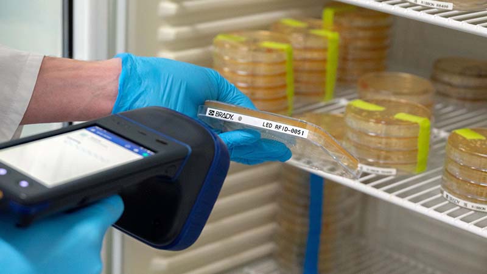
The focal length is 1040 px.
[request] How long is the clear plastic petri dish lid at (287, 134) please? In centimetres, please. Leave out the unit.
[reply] 14.5
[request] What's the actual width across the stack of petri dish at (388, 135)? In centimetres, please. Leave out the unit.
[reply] 8.7
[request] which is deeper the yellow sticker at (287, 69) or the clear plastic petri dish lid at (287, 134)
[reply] yellow sticker
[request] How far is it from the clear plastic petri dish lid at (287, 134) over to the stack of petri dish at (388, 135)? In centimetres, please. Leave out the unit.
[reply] 18.2
